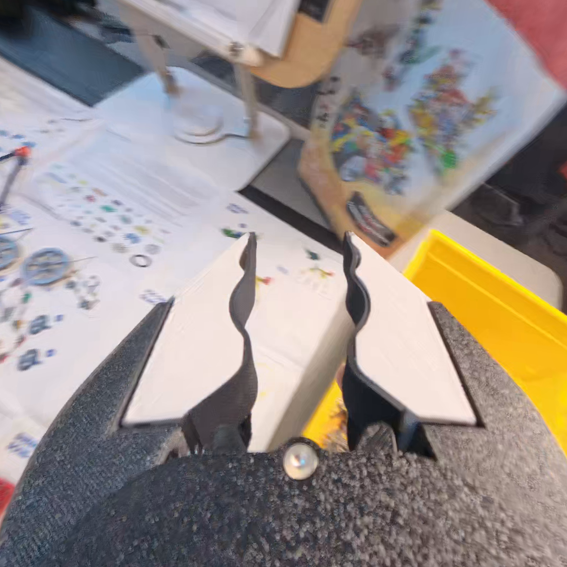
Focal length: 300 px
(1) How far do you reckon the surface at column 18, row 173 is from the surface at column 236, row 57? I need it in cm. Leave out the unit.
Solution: 27.9
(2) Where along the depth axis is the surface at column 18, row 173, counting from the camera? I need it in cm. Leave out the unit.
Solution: 34.7
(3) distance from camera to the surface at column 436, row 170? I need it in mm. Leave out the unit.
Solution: 228
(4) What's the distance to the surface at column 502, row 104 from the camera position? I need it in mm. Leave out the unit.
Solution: 174
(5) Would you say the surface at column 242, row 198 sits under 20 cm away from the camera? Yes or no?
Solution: No.
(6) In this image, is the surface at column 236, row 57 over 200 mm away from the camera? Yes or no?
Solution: Yes.
